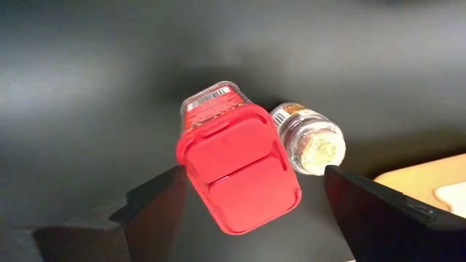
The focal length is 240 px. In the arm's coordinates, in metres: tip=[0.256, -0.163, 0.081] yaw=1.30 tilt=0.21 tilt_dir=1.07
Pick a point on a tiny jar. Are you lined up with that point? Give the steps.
Tiny jar: pixel (309, 138)
Spot straight below the gripper: (254, 170)
Error right in the image ≈ 0.042 m
Error up in the image ≈ 0.002 m
Image right, in the arm's axes = (cos(yaw), sin(yaw)) = (cos(1.30), sin(1.30)) = (0.267, 0.964)
Image up, in the arm's axes = (-sin(yaw), cos(yaw)) = (-0.964, 0.267)
Move = error right × image right + error up × image up = 0.042 × (0.267, 0.964) + 0.002 × (-0.964, 0.267) = (0.009, 0.041) m
New position = tip + move = (0.256, -0.163) + (0.009, 0.041) = (0.265, -0.122) m
Distance to move = √(0.009² + 0.041²) = 0.042 m
Lined up (within 0.02 m)? 0.042 ≥ 0.02, so no
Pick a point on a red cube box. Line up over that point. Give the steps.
Red cube box: pixel (237, 171)
Spot straight below the gripper: (254, 170)
Error right in the image ≈ -0.008 m
Error up in the image ≈ 0.000 m
Image right, in the arm's axes = (cos(yaw), sin(yaw)) = (cos(1.30), sin(1.30)) = (0.267, 0.964)
Image up, in the arm's axes = (-sin(yaw), cos(yaw)) = (-0.964, 0.267)
Move = error right × image right + error up × image up = -0.008 × (0.267, 0.964) + 0.000 × (-0.964, 0.267) = (-0.002, -0.008) m
New position = tip + move = (0.256, -0.163) + (-0.002, -0.008) = (0.254, -0.171) m
Distance to move = √((-0.002)² + (-0.008)²) = 0.008 m
Lined up to begin with (within 0.02 m)? 0.008 < 0.02, so yes
